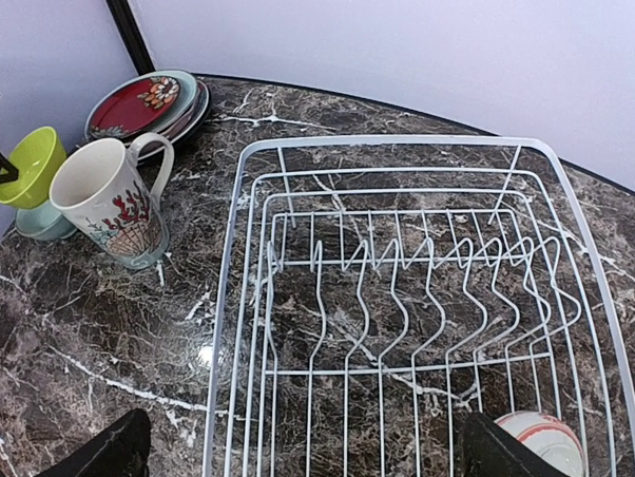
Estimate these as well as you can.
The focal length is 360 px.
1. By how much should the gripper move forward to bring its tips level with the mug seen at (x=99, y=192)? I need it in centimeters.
21.9 centimetres
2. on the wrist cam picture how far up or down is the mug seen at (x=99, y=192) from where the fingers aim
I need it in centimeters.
Up: 1.4 centimetres
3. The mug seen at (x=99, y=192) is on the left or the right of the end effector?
Left
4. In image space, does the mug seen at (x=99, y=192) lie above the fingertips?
Yes
